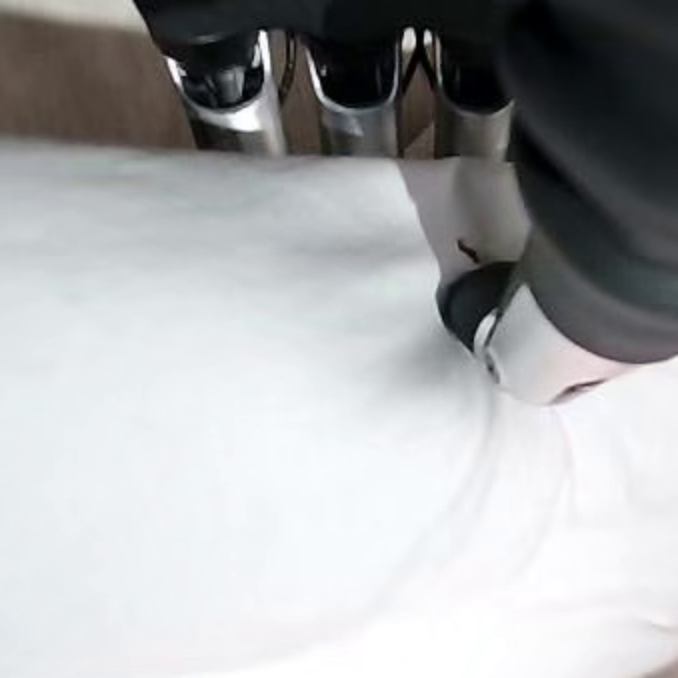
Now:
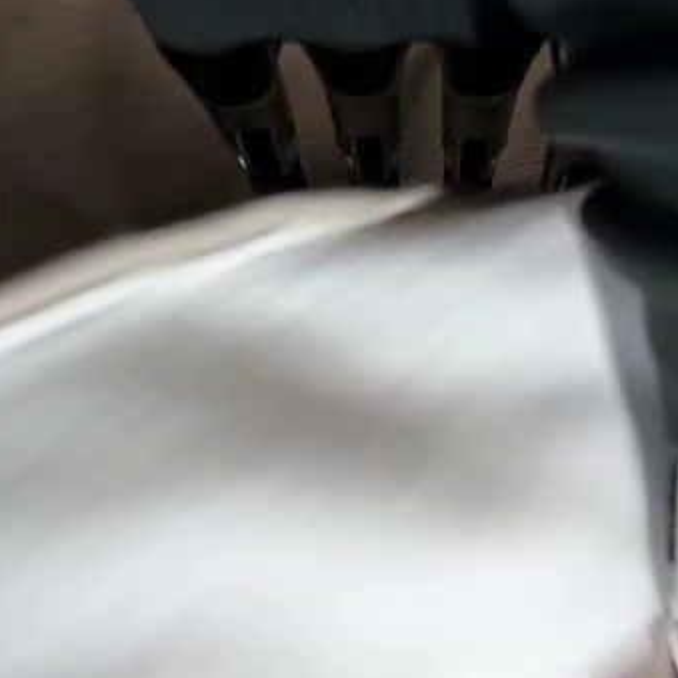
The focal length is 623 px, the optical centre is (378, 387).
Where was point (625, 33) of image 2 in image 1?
on the gripper
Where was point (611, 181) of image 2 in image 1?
on the gripper
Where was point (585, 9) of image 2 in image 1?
on the gripper
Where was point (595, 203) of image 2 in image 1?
on the gripper
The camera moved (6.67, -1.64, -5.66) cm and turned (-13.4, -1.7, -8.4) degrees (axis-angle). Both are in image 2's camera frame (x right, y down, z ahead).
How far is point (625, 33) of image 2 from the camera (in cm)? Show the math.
Same point in image 1: it moves with the camera, so can't triangulate
Estimated depth ~ 7.8 cm
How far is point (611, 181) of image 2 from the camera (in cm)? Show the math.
Same point in image 1: it moves with the camera, so can't triangulate
Estimated depth ~ 10.1 cm
